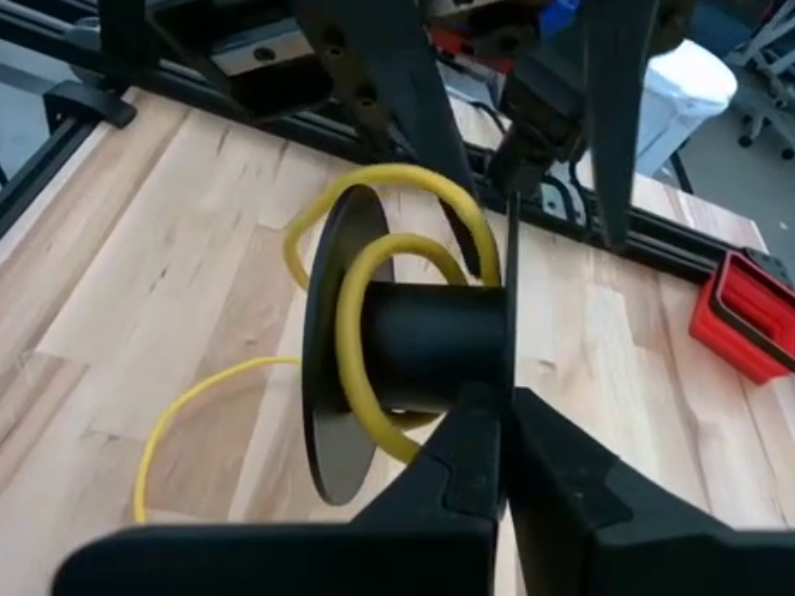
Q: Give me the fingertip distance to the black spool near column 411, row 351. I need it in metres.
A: 0.02 meters
